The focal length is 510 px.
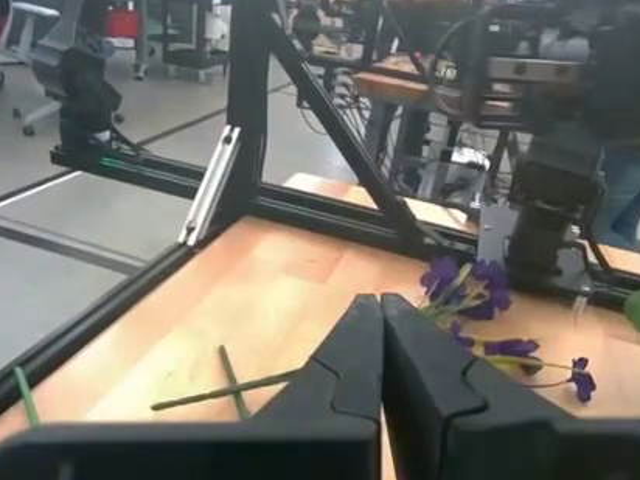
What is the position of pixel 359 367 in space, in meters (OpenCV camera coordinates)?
(0.006, 0.018, 0.071)

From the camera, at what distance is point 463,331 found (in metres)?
0.46

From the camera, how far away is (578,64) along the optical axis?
234 mm

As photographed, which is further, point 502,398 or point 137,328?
point 137,328

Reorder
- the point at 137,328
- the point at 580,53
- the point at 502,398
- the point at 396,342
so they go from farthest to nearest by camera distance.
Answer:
the point at 137,328
the point at 580,53
the point at 396,342
the point at 502,398

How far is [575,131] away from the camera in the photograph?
9.69 inches

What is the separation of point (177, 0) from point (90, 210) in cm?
240.1

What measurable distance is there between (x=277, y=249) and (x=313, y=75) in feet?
0.63

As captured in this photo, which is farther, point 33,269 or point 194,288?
point 33,269

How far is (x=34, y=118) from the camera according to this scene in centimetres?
310.9

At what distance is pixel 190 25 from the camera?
4.02 m

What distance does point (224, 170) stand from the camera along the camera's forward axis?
571 millimetres

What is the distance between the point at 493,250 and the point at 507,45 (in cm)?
36.2

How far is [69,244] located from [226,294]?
1.73 meters

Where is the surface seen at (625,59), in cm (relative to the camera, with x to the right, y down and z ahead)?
(13.8, -8.1, 22.2)

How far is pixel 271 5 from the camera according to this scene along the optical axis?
0.52 m

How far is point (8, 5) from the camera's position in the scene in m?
2.88

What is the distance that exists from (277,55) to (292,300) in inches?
10.35

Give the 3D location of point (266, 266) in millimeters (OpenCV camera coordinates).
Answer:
(-55, 27, 522)

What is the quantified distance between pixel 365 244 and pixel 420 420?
1.702ft

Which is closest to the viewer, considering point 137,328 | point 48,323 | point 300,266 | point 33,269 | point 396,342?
point 396,342

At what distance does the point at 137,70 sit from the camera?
4096 mm

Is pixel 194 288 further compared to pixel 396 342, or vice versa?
pixel 194 288
